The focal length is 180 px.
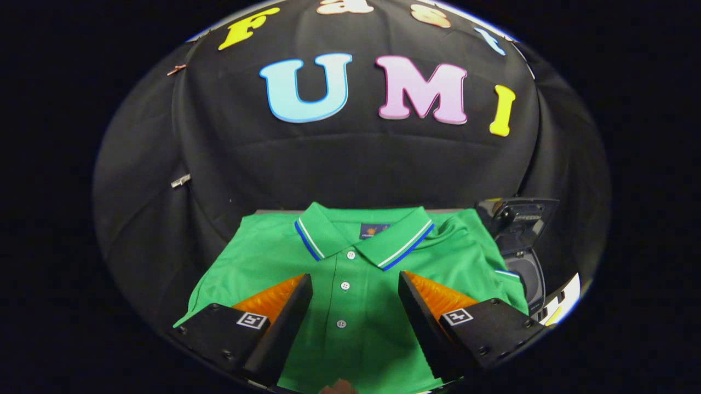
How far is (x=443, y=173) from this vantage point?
2.293 feet

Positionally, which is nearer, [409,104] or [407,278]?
[407,278]

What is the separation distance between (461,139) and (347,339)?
79.0 centimetres

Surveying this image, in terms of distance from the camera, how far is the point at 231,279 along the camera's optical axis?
157 millimetres

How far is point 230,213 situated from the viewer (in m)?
0.80

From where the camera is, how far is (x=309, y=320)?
0.419 ft

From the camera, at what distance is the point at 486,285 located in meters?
0.13

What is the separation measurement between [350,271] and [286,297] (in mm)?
90

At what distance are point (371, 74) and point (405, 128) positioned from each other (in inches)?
10.48

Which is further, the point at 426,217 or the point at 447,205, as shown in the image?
the point at 447,205

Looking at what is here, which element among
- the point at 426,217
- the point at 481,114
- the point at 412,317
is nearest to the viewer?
the point at 412,317

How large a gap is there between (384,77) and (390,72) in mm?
37

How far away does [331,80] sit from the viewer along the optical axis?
458 mm

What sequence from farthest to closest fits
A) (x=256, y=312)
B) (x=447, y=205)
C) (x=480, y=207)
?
(x=447, y=205) → (x=480, y=207) → (x=256, y=312)

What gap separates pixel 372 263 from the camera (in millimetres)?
188

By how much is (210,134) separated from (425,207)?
1072 millimetres

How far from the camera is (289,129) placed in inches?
22.49

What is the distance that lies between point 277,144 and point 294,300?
658 millimetres

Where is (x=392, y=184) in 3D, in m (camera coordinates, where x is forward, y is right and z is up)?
(0.734, 0.161, 0.099)

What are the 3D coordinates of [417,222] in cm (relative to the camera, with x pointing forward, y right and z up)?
(22.4, 8.2, -2.7)

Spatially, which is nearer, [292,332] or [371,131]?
[292,332]

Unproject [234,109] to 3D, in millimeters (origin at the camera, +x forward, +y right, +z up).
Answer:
(477, -466, 425)

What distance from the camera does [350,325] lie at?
0.12 meters
